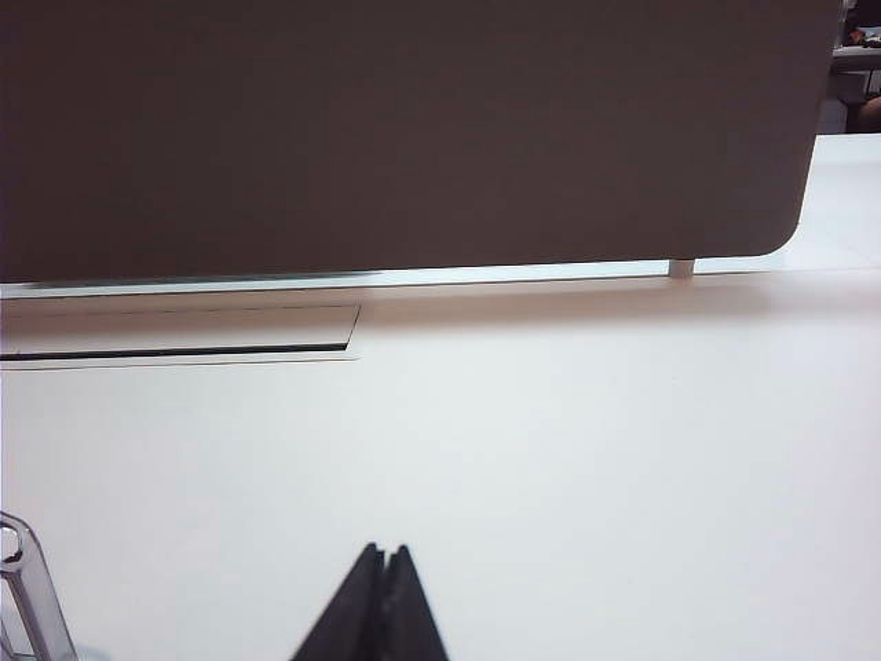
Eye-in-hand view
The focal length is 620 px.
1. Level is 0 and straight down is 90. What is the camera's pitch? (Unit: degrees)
About 26°.
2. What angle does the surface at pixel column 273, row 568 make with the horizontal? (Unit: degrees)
About 0°.
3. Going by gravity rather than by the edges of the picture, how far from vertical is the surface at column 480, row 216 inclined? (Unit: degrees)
About 6°.
